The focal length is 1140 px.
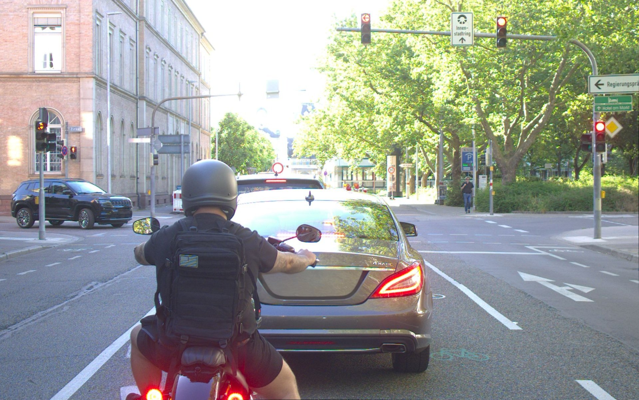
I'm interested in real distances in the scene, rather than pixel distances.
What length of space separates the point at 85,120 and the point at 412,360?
41.5 meters

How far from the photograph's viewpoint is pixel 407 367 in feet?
28.8

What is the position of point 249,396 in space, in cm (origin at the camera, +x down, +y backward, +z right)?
(86, -495, -29)

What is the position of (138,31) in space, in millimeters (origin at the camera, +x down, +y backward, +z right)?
(-8239, -57437, -9018)

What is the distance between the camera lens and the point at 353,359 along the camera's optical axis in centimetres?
802

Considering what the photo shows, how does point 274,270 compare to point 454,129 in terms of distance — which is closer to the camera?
point 274,270

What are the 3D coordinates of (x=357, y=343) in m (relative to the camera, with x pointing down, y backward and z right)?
(1.00, -7.81, 0.27)

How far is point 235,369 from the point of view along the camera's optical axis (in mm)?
4955

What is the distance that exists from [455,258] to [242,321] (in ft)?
60.6

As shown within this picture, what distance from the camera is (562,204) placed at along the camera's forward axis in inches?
2080

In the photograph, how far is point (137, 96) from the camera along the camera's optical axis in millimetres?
57435

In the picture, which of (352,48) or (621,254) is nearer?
(621,254)

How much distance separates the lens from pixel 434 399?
26.3 ft

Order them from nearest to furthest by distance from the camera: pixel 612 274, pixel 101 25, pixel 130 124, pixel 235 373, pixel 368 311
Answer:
pixel 235 373, pixel 368 311, pixel 612 274, pixel 101 25, pixel 130 124

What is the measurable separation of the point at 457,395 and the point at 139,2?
171ft

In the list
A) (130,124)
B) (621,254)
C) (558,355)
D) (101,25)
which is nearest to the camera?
(558,355)

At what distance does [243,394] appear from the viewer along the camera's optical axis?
16.0 feet

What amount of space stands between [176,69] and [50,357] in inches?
2421

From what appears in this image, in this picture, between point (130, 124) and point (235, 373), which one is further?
point (130, 124)

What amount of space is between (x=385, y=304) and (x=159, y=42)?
56.5 meters

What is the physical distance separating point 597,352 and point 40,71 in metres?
41.2

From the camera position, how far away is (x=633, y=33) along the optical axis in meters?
49.4

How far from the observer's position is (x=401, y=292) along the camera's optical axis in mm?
8053
